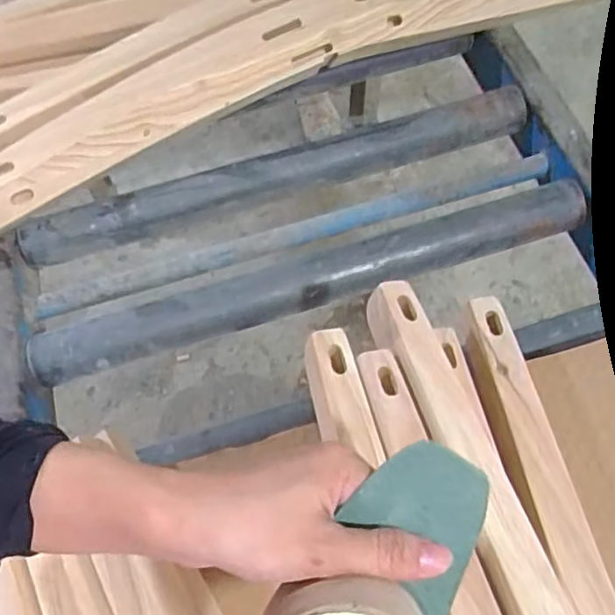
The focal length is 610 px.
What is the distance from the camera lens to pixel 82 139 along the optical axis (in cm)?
64.8

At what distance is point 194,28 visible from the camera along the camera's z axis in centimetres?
70.5

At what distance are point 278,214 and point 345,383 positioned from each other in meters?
0.303

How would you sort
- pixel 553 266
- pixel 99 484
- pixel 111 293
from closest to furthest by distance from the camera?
pixel 99 484 < pixel 111 293 < pixel 553 266

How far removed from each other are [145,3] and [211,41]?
123 millimetres

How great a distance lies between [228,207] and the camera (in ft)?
2.261

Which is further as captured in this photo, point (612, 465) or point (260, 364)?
point (260, 364)

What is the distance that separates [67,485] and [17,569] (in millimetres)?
181

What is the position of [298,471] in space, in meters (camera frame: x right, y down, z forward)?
(-0.004, 0.077, 0.285)

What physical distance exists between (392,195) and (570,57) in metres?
1.047

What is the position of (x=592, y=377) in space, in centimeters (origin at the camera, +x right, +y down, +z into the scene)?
(24.7, 6.0, 53.1)

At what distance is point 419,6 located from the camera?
2.214 feet

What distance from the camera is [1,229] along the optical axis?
2.159 feet

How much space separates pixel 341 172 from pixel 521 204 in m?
0.200

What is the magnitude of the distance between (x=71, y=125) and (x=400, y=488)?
553mm

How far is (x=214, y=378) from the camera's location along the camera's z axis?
1349 mm

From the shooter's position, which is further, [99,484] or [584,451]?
[584,451]

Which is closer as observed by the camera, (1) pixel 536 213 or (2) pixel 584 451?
(2) pixel 584 451

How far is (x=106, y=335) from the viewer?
2.016 ft

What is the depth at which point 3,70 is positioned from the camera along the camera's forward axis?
0.741m

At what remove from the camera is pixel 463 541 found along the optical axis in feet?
0.953

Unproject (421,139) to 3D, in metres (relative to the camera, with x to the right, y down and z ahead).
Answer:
(0.129, -0.190, 0.693)

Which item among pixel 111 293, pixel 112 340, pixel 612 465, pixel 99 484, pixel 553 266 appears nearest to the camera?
pixel 99 484
